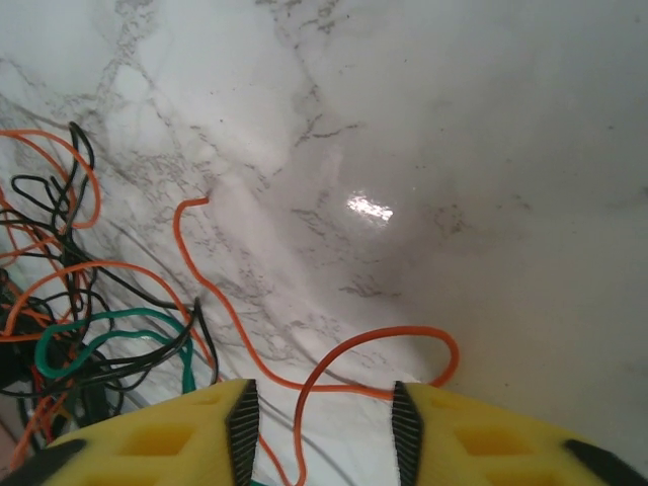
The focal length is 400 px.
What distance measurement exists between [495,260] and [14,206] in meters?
0.247

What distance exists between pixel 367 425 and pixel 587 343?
6.7 cm

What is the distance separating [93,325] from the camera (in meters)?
0.216

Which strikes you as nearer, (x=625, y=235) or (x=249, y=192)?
(x=625, y=235)

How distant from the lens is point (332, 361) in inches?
4.58

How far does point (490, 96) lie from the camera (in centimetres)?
6.9

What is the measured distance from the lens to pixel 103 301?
0.194 metres

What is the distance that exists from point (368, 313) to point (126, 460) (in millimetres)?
61

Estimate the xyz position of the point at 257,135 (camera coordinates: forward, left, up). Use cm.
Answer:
(10.1, 1.7, 2.8)

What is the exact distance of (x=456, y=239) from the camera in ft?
0.268

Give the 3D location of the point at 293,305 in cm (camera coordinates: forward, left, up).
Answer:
(11.7, 0.9, -1.7)

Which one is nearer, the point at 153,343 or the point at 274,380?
the point at 274,380

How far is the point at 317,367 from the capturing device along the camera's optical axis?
0.392 ft

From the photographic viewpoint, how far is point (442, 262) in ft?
0.280

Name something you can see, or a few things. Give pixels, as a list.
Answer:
- orange cable (385, 334)

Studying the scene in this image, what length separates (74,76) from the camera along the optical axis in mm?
139

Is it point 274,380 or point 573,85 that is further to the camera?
point 274,380
